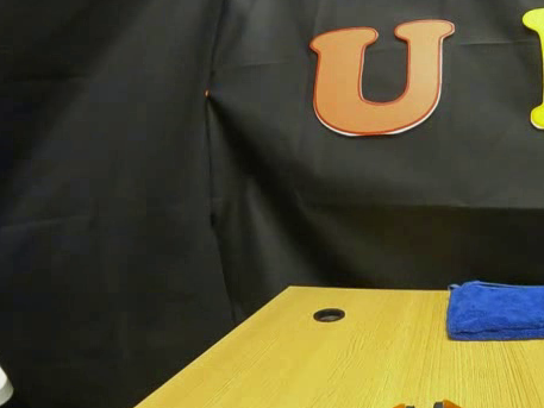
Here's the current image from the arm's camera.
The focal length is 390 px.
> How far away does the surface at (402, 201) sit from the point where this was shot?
Its depth is about 663 millimetres.
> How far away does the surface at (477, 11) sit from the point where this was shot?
Its depth is about 606 millimetres.
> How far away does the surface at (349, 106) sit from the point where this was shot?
Its depth is about 739 millimetres.
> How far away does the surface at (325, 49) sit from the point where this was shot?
Its depth is about 782 millimetres.
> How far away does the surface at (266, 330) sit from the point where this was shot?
Its depth is about 574 millimetres.
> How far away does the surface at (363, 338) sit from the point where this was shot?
Its depth is about 497 millimetres.
